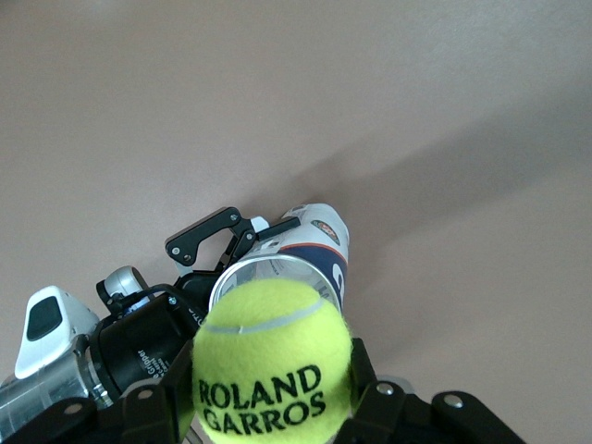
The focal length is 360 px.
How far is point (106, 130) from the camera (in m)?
0.421
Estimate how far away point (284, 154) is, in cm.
38.7
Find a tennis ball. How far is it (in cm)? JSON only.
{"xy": [272, 346], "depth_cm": 11.8}
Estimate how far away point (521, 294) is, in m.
0.378
